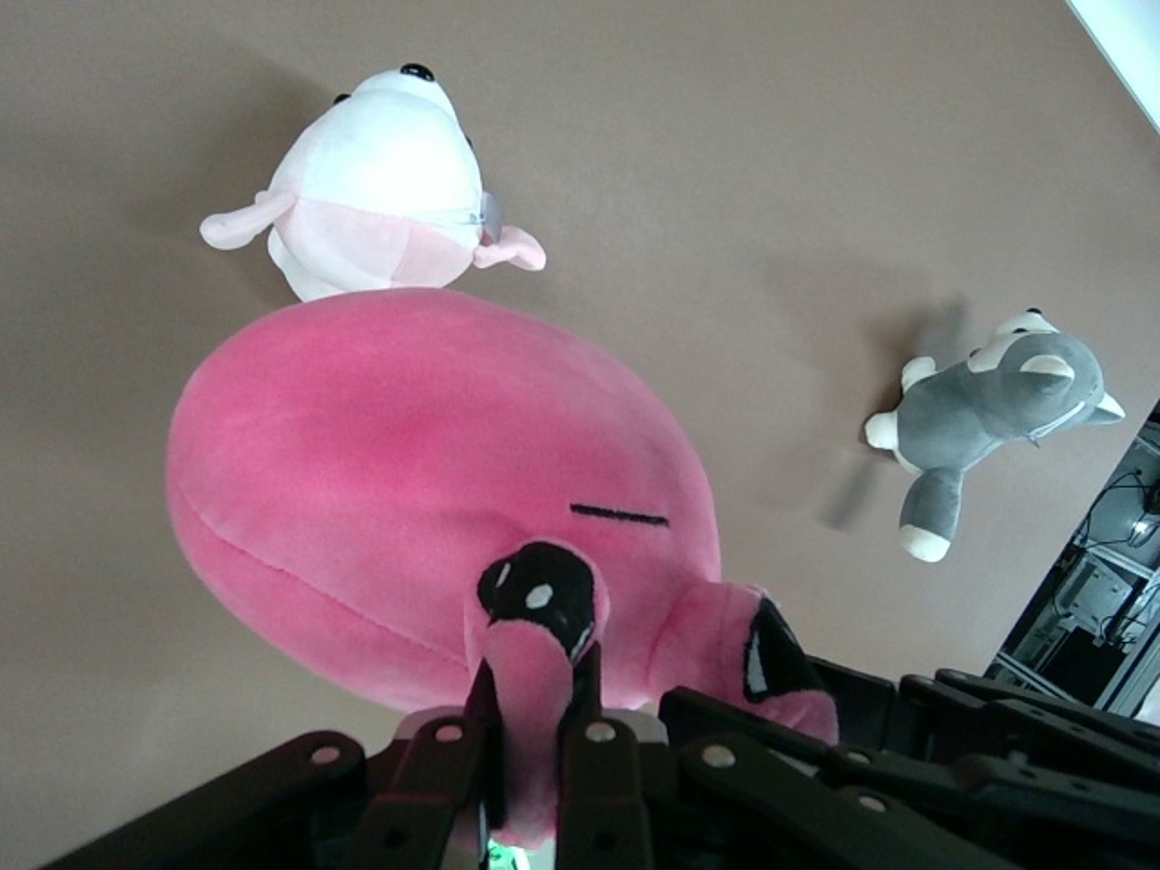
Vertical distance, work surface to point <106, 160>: 0 millimeters
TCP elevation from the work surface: 388 millimeters
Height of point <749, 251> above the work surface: 0 millimeters
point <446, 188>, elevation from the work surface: 168 millimeters
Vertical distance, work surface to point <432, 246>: 168 millimeters
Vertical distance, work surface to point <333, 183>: 162 millimeters
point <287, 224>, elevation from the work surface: 152 millimeters
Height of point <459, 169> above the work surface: 164 millimeters
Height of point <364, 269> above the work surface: 160 millimeters
